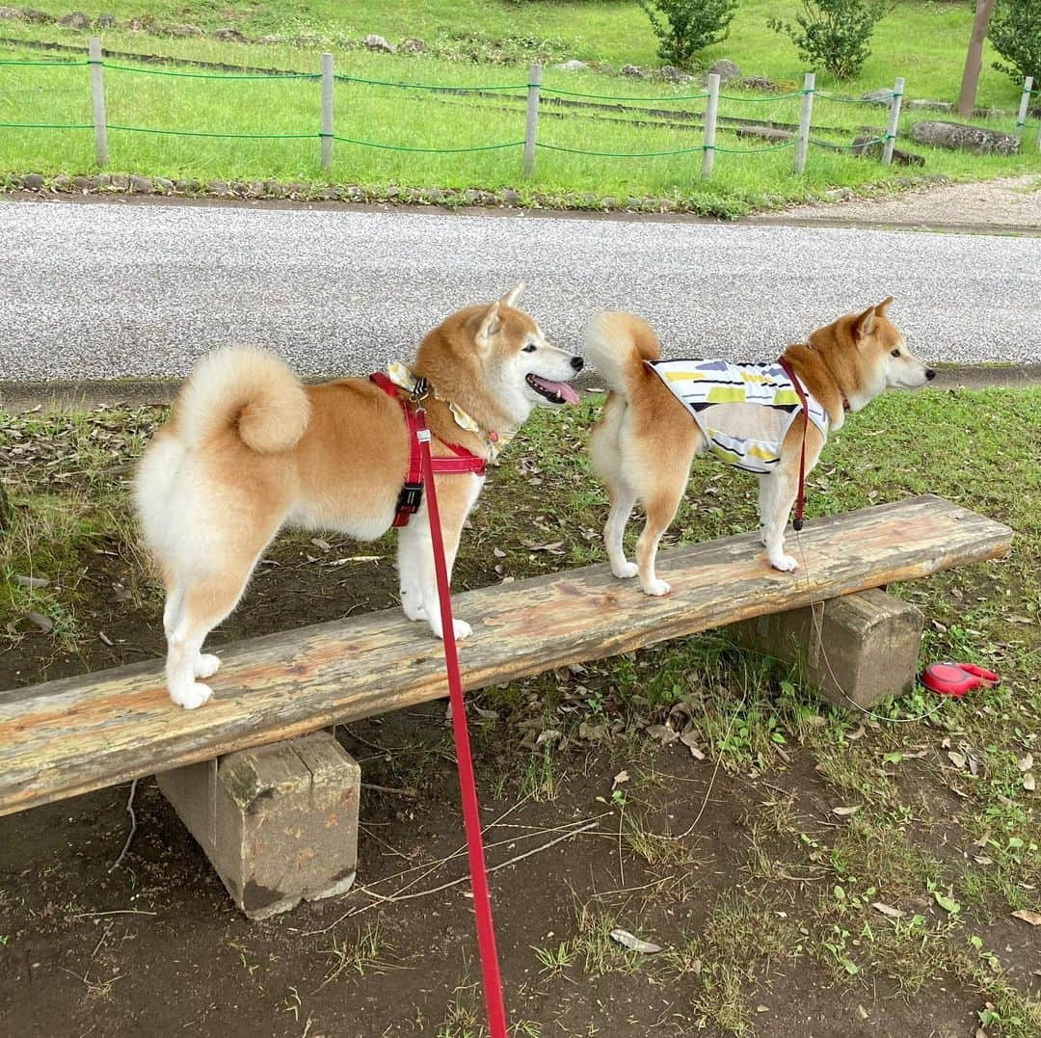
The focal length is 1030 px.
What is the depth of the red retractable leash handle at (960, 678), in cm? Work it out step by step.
Edges: (921, 680), (999, 680)
Actual size ≈ 32.9 cm
Size in the image = 999 - 921 = 78 px
Distance = focal length · actual size / size in the image = 1030 · 32.9 / 78 = 434.4 cm
